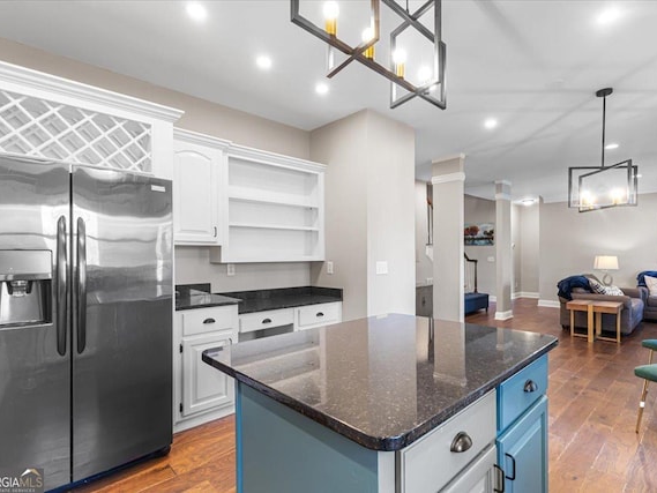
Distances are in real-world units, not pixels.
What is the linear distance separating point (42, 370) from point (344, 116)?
3.14 metres

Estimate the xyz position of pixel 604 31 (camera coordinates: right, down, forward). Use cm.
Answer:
(179, -139, 221)

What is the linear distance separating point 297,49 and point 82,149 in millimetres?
1537

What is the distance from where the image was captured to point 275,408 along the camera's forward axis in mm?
1090

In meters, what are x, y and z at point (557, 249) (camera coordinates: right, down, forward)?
(5.60, 0.09, 8.40)

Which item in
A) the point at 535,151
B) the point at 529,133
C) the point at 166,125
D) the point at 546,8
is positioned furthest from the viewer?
the point at 535,151

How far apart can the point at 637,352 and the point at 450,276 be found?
2579 mm

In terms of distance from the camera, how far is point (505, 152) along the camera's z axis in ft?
16.3

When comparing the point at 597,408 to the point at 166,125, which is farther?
the point at 597,408

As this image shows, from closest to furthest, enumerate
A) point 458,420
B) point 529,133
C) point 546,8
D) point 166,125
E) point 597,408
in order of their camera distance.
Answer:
point 458,420 → point 546,8 → point 166,125 → point 597,408 → point 529,133

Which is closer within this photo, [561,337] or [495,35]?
[495,35]

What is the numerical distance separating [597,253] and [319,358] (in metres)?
9.04

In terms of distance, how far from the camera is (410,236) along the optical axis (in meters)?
3.96

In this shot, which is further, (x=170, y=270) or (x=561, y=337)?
(x=561, y=337)

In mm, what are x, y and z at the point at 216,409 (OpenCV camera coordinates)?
(-895, 1306, 2838)

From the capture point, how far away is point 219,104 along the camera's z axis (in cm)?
338

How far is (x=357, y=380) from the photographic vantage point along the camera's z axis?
1077 mm

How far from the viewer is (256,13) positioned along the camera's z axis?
2.12 m

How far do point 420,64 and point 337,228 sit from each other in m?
1.73

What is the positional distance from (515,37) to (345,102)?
1476mm

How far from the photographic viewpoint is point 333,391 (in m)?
0.98

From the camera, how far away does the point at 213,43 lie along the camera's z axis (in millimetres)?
2412

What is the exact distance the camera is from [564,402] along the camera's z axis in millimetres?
3074
